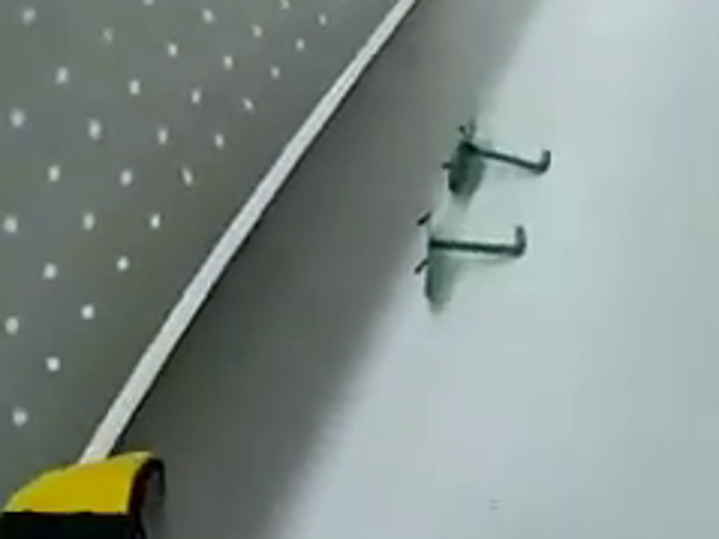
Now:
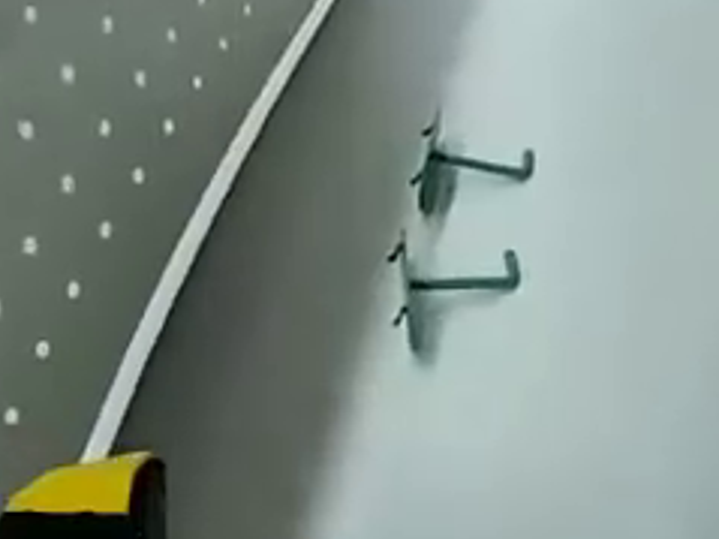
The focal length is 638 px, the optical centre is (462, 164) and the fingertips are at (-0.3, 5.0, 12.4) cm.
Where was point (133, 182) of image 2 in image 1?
[183, 183]
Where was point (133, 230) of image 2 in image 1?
[179, 223]
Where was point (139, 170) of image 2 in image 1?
[190, 173]
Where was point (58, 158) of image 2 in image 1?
[118, 158]
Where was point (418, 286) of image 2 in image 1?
[439, 246]
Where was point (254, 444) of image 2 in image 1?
[274, 391]
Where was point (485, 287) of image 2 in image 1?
[497, 252]
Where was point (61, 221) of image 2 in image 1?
[116, 206]
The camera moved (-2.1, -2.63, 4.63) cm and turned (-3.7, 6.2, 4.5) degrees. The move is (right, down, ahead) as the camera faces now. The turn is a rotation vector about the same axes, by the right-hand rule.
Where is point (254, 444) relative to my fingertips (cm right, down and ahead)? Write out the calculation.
Same point in image 1: (274, 391)
Lens distortion: too large to triangulate
Estimated depth ≈ 19.5 cm
Right of the camera ≈ -7.1 cm
Down from the camera ≈ 9.6 cm
Offset = (right, down, depth) - fingertips = (-7.1, 9.6, 19.5) - (-0.3, 5.0, 12.4) = (-6.8, 4.6, 7.1) cm
Would closing now pinch that exact spot? no
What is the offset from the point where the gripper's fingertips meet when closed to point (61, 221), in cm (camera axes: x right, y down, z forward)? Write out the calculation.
Same point in image 1: (116, 206)
Lens distortion: too large to triangulate
Estimated depth ≈ 18.3 cm
Right of the camera ≈ -13.5 cm
Down from the camera ≈ 1.9 cm
Offset = (right, down, depth) - fingertips = (-13.5, 1.9, 18.3) - (-0.3, 5.0, 12.4) = (-13.2, -3.1, 5.9) cm
Would closing now pinch that exact spot? no
